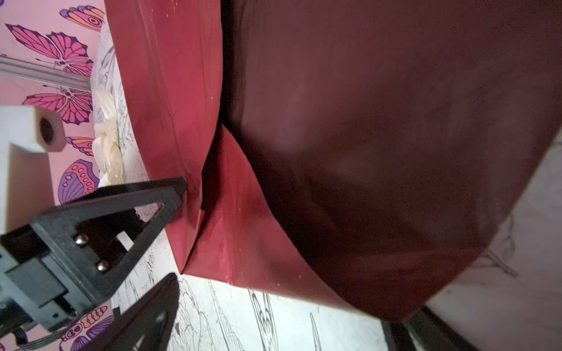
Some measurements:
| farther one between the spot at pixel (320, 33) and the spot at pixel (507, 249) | the spot at pixel (320, 33) |
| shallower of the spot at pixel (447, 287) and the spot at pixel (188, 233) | the spot at pixel (447, 287) |
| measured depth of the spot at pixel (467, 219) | 76 mm |
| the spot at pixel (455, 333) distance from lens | 61 mm |
